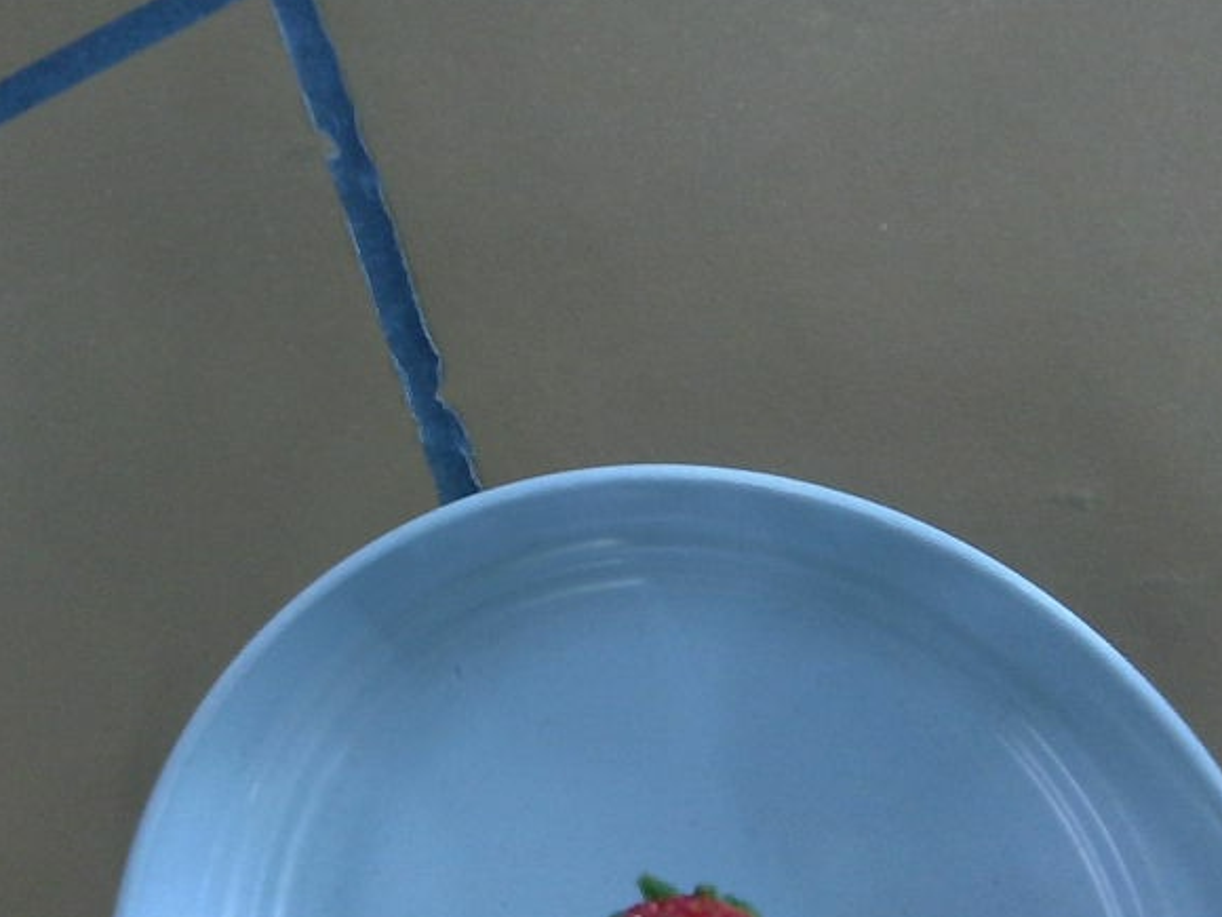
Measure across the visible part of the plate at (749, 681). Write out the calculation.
Physical size ≈ 17.6 cm
Opposite edges: (190, 724), (1183, 724)
Apparent size = 1183 - 190 = 993 px
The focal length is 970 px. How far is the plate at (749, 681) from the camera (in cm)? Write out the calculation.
Depth = focal length · physical size / apparent size = 970 · 17.6 / 993 = 17.2 cm
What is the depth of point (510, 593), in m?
0.188
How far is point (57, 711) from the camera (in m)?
0.227
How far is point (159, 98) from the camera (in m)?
0.227
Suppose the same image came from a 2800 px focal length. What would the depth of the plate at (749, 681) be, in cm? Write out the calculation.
Depth = focal length · physical size / apparent size = 2800 · 17.6 / 993 = 49.6 cm
